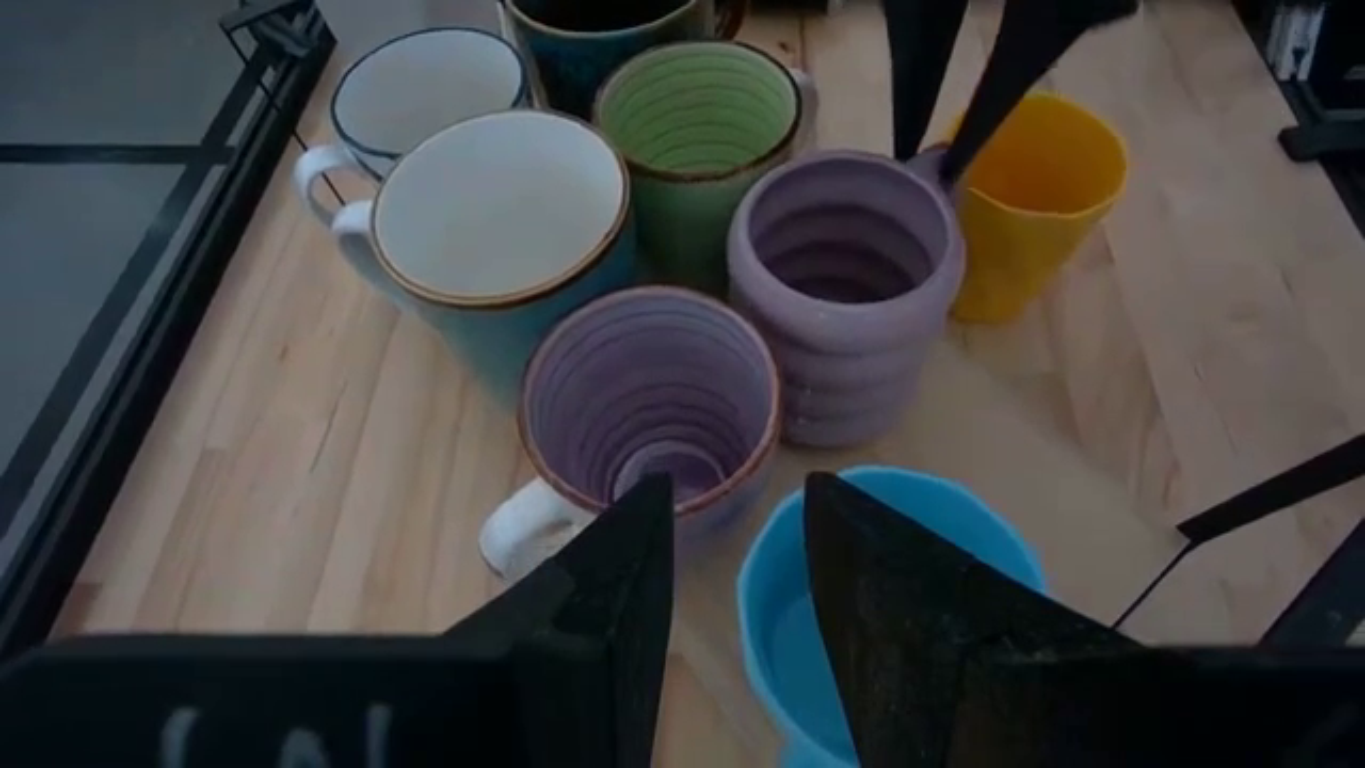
Q1. If the camera were focused on the blue mug seen at (950,502), would switching to the dark mug seen at (557,39) mean focusing farther away?
A1. yes

Q2. Which side should I shove the blue mug seen at (950,502) from, right or left, so it slides out of the frame across the closer side edge?
A2. left

Q3. Pushing the blue mug seen at (950,502) in a straight line until it touches the dark mug seen at (557,39): which way does the blue mug seen at (950,502) travel in the camera's view, right or left?
A3. left

Q4. Does reaching the dark mug seen at (557,39) with the camera take a longer move than reaching the blue mug seen at (950,502)?
A4. yes

Q5. Suppose the robot is aiming for the ribbed lavender mug seen at (845,235) but is positioned above the dark mug seen at (557,39) by mistake. To fix this, should it move left or right?
A5. right

